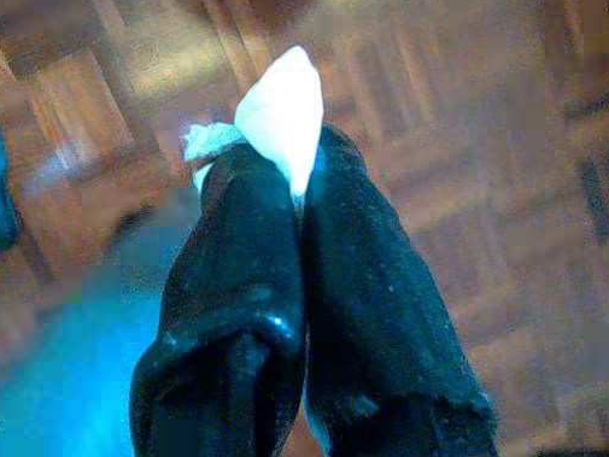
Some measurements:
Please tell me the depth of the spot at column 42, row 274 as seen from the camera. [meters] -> 0.665
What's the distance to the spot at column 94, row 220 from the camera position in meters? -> 0.646
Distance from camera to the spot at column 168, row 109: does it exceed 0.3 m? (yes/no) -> yes
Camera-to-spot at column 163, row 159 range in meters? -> 0.632
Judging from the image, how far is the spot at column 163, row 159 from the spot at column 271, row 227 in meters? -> 0.607
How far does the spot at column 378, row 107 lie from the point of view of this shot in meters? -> 0.645
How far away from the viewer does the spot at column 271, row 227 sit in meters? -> 0.060
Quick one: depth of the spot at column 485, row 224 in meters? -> 0.710
